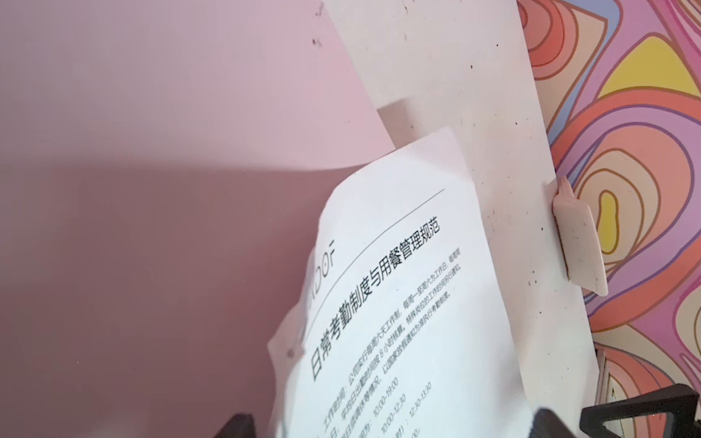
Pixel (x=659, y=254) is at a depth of 56.0 cm.
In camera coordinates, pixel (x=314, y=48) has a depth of 20.3 cm.
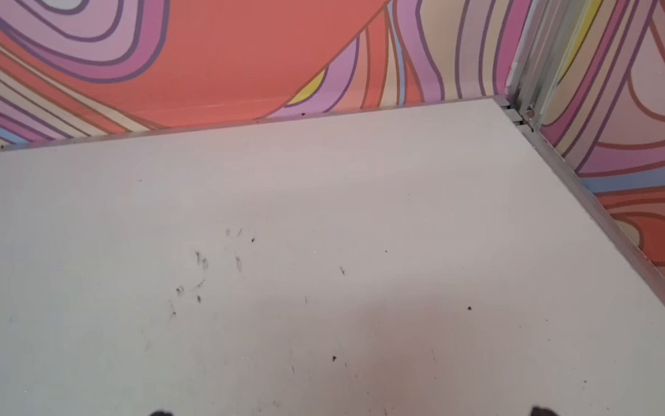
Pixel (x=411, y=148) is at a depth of 35.1 cm.
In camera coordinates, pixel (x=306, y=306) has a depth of 24.4 cm.
